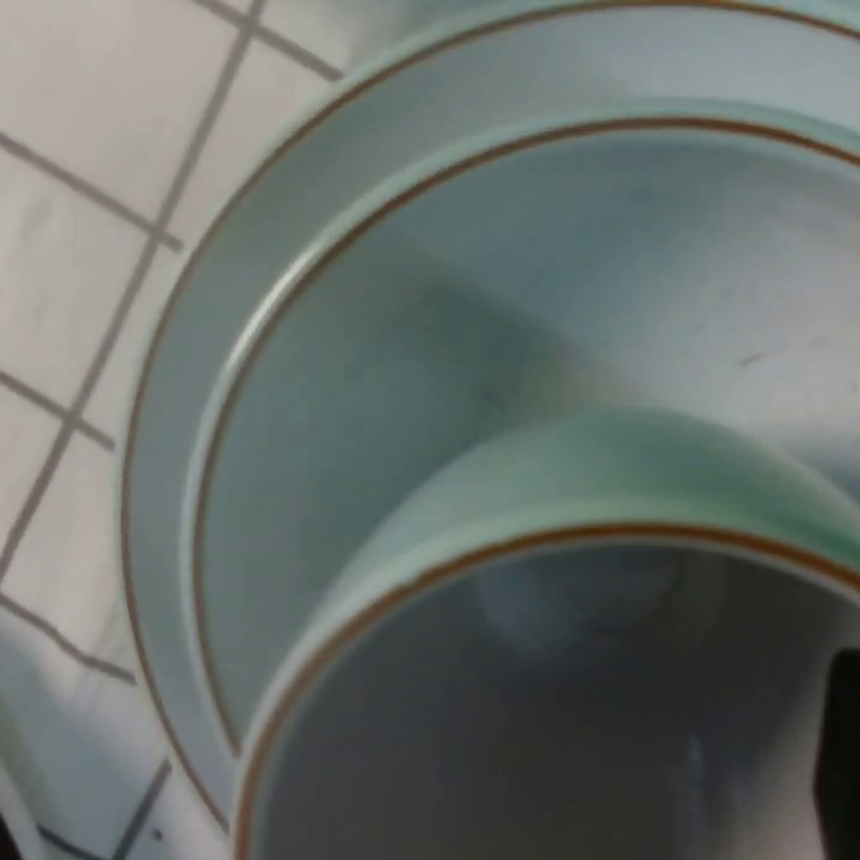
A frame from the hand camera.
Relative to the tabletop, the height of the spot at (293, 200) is 1.6 centimeters.
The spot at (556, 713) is 2.7 centimeters above the tabletop.
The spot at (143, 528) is 1.5 centimeters above the tabletop.
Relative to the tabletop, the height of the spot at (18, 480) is 0.0 centimeters.
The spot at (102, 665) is 0.0 centimeters above the tabletop.
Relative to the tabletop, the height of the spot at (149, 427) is 1.6 centimeters.
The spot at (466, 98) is 1.6 centimeters above the tabletop.
